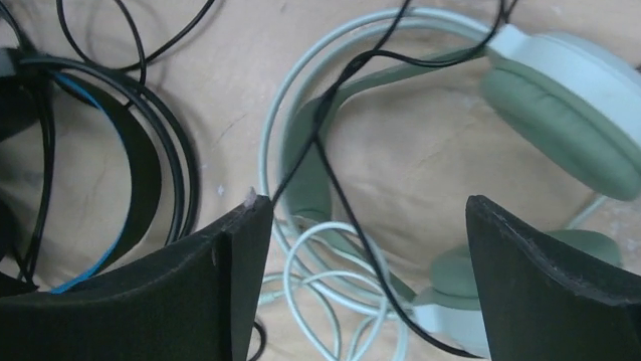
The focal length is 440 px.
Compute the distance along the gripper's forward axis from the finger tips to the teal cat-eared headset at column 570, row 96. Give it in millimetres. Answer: 62 millimeters
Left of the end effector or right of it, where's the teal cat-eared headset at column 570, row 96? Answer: right
